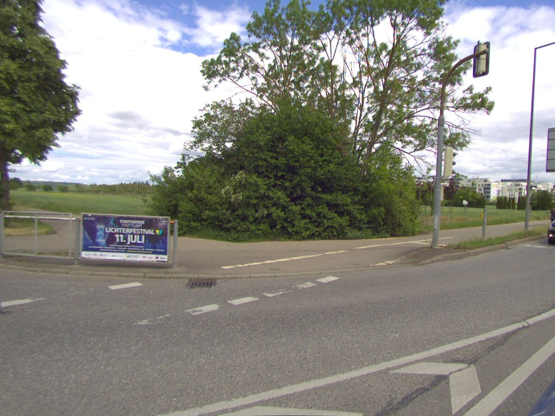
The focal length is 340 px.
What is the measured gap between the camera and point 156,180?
14.4 m

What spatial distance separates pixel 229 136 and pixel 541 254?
13152 mm

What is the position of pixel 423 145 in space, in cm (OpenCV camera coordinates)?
(906, -374, 2101)

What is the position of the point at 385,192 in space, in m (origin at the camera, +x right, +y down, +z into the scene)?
(5.15, -0.70, 16.16)

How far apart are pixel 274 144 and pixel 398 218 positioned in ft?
23.0

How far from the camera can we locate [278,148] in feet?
45.0

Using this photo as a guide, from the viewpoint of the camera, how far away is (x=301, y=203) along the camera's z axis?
14.0 meters

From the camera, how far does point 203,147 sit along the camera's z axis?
17009mm

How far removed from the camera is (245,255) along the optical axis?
9.14m

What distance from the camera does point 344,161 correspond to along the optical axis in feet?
50.8

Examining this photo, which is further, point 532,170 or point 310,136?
point 532,170

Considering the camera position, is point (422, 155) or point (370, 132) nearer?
point (370, 132)

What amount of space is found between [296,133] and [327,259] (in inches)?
267

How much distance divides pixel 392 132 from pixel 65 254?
58.3 ft

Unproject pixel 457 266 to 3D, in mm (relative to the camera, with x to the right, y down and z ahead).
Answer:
(4278, 1343, 8045)

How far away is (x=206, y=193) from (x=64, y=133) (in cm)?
871

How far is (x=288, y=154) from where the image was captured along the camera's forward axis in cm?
1343

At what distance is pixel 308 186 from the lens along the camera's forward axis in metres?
13.2

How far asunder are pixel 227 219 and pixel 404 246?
6.65 m

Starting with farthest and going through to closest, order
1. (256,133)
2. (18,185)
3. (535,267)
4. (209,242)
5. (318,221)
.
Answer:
(18,185) → (318,221) → (256,133) → (209,242) → (535,267)

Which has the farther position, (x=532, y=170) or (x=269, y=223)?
(x=532, y=170)

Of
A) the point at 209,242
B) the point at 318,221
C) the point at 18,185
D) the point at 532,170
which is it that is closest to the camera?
the point at 209,242

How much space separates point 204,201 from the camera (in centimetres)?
1428
